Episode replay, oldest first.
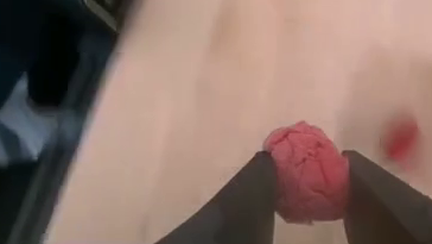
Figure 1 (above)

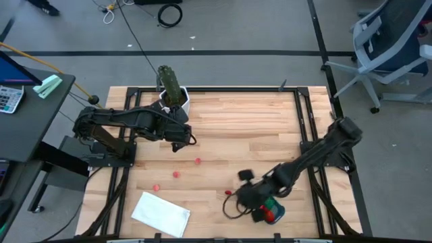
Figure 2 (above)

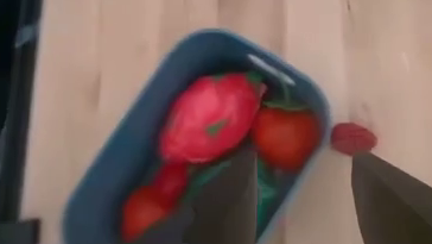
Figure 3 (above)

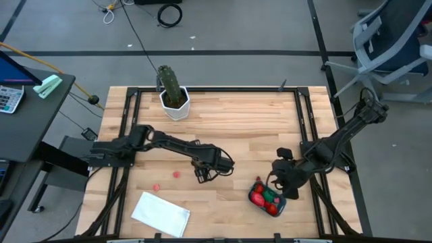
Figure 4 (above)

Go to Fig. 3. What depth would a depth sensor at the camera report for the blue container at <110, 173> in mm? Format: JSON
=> {"result_mm": 250}
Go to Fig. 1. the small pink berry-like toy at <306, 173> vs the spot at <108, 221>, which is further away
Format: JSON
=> {"result": "spot at <108, 221>"}
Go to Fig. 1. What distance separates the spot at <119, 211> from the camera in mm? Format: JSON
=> {"result_mm": 240}
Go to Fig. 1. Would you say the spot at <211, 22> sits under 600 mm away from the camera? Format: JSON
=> {"result": true}
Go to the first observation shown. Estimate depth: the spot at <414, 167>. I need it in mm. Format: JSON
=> {"result_mm": 205}
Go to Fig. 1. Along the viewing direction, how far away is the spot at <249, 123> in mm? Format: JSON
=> {"result_mm": 231}
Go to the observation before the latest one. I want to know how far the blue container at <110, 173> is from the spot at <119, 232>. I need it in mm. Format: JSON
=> {"result_mm": 47}
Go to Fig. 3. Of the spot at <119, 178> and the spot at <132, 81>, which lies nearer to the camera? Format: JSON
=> {"result": "spot at <119, 178>"}
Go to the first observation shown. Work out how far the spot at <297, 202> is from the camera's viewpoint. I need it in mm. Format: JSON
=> {"result_mm": 98}
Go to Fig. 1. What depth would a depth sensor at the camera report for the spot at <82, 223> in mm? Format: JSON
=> {"result_mm": 244}
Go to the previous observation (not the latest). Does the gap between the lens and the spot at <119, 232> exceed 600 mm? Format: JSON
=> {"result": false}
